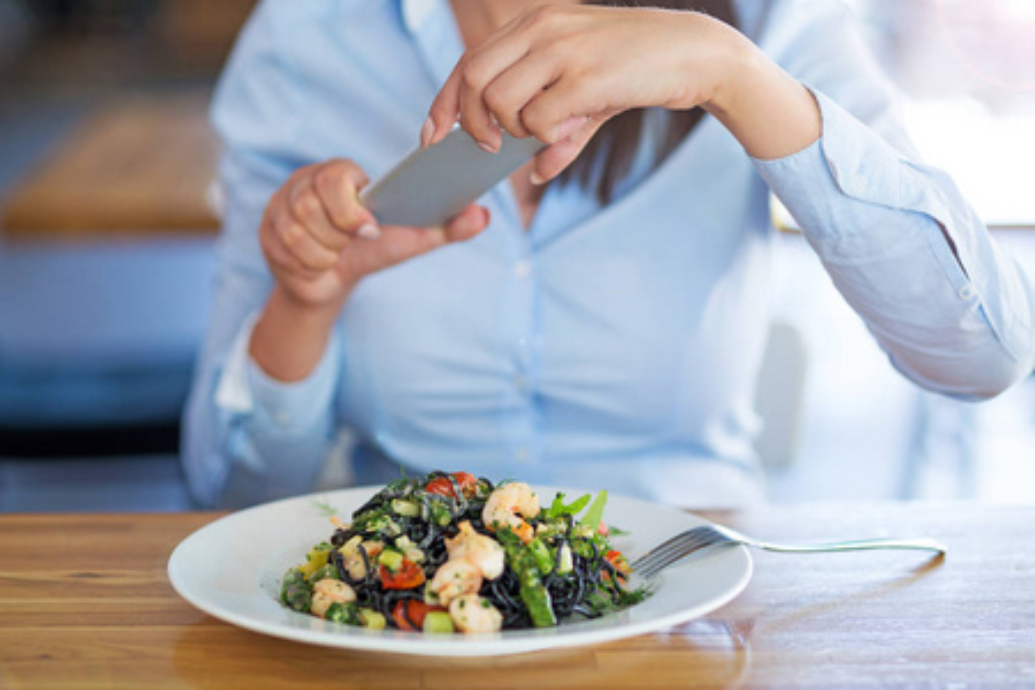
distance camera the white plate at (293, 525)
Answer: 103.2cm
closer one? the food on plate at (465, 560) / the smartphone
Answer: The food on plate
Can you tell how far the shirt cuff at (272, 392) is from the camera?
Answer: 132.3cm
Order the silver fork and pixel (217, 408) by distance to the camera: which is closest?
Answer: The silver fork
